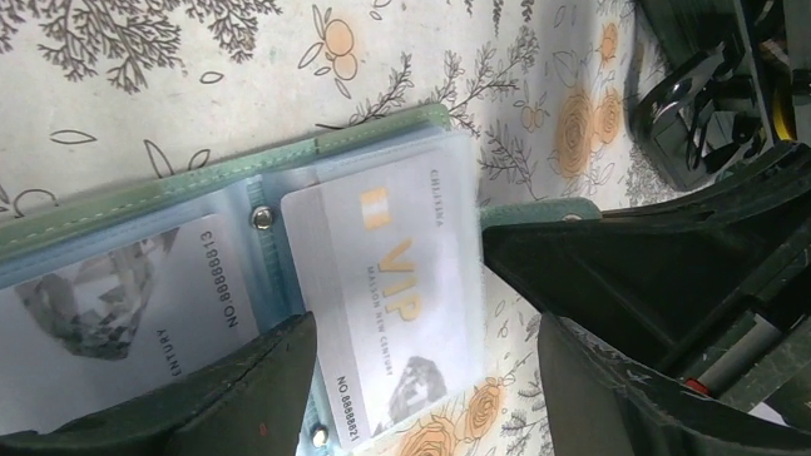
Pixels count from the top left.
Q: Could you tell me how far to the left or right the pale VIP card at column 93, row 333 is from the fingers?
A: 6.6cm left
